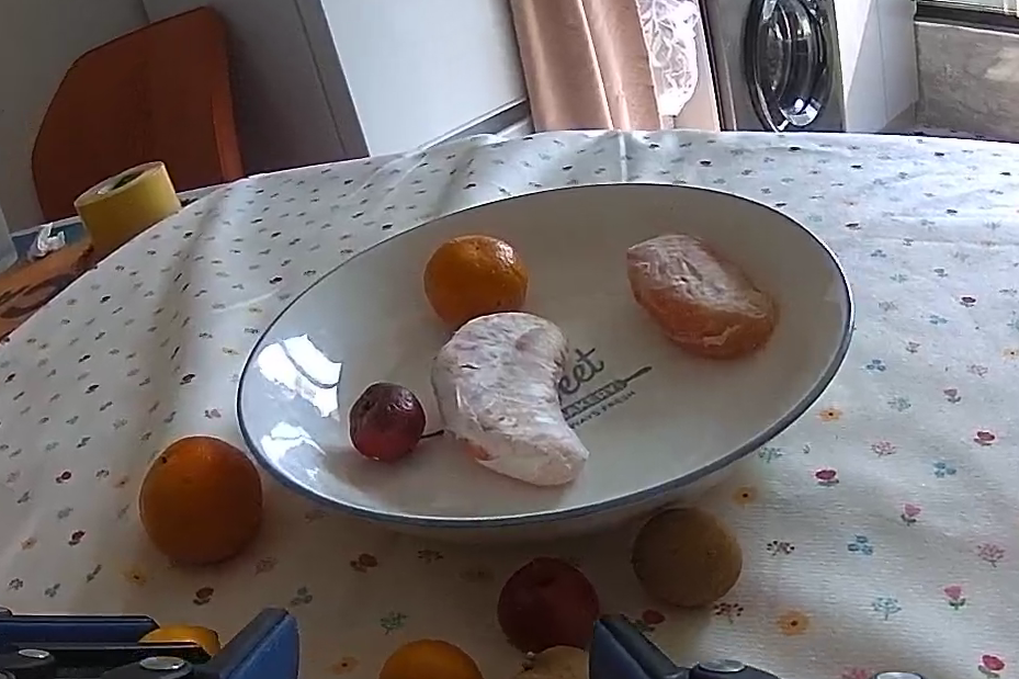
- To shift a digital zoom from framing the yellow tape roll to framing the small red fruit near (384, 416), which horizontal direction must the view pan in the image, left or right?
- right
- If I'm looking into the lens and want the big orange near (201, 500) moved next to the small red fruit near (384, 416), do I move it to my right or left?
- left
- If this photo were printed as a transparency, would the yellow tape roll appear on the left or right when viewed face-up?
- left
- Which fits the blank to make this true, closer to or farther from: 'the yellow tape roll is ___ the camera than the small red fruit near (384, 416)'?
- farther from
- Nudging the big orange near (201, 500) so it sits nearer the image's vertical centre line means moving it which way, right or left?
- right
